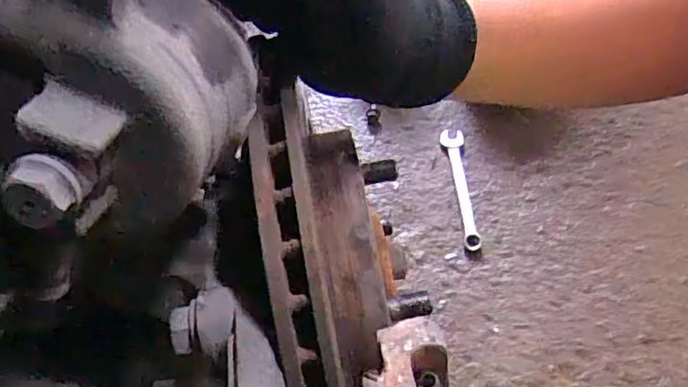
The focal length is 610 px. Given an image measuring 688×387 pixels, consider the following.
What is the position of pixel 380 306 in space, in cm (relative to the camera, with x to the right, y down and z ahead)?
(1.5, 4.7, 25.0)

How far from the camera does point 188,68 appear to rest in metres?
0.169

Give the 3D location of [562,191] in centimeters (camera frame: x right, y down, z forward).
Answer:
(24.1, -0.2, 67.4)

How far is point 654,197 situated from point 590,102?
1.282 feet

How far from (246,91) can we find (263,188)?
3.4 centimetres

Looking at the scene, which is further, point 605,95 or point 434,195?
point 434,195

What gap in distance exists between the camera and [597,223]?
658 millimetres

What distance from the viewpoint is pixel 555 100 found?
13.25 inches

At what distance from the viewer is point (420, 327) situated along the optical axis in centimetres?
21.9

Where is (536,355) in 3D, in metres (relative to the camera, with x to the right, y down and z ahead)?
(0.189, 0.159, 0.597)

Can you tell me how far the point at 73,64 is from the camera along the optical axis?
15.2 centimetres

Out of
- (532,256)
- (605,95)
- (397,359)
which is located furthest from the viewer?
(532,256)

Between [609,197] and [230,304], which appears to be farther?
[609,197]

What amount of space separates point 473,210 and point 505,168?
63mm

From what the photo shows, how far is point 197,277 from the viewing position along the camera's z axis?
239mm

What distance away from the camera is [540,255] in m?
0.647

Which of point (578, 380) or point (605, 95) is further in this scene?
point (578, 380)

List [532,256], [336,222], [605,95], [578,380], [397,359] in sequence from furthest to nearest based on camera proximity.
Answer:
[532,256] > [578,380] > [605,95] > [336,222] > [397,359]

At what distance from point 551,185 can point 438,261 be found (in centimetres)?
15.6

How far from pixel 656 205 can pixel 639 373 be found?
0.615 feet

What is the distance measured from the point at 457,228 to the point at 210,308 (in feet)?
1.569

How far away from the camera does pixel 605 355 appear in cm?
59.5

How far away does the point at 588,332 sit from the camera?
60.6 cm
